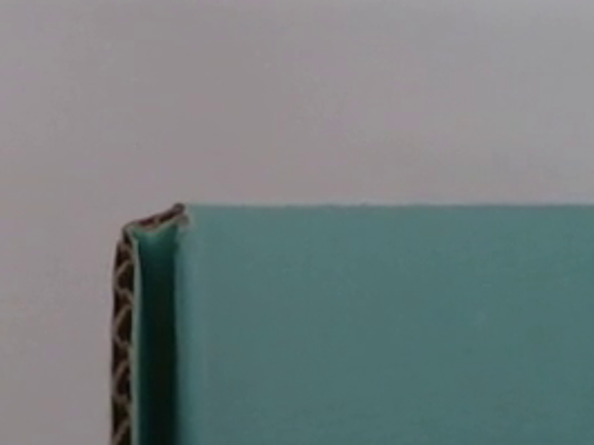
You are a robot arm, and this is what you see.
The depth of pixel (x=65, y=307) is 0.241 m.
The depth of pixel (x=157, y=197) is 0.272 m.
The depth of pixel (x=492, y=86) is 0.364 m.
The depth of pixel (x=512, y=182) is 0.342 m.
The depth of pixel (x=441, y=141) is 0.337 m.
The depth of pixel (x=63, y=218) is 0.255 m.
